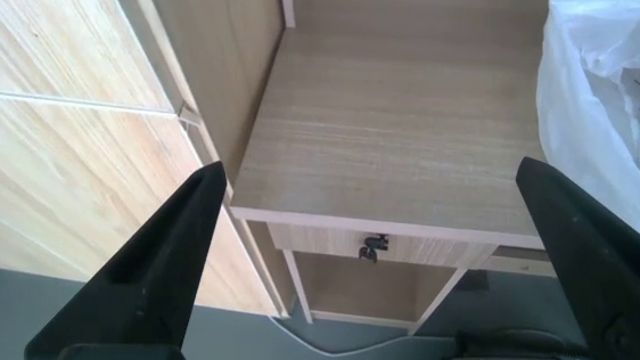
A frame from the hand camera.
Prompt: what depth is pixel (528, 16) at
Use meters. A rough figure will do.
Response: 0.59 m

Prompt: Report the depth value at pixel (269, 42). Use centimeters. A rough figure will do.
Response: 53 cm

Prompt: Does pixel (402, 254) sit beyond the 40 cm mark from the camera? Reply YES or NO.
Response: YES

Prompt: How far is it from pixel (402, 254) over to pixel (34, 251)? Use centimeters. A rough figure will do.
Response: 84 cm

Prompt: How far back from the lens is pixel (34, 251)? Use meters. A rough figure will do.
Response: 0.86 m

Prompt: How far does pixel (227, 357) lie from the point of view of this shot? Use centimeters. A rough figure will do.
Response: 96 cm

